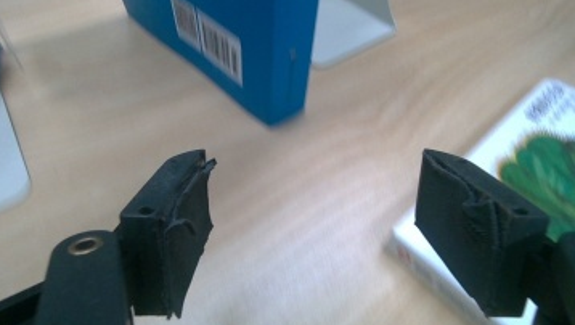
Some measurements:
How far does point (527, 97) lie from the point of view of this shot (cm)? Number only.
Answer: 22.4
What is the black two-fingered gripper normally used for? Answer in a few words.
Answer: Grasping and holding objects
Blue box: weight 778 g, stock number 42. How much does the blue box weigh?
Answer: The blue box weighs 778 g.
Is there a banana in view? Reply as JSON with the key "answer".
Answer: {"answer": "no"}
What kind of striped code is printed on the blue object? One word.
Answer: Barcode
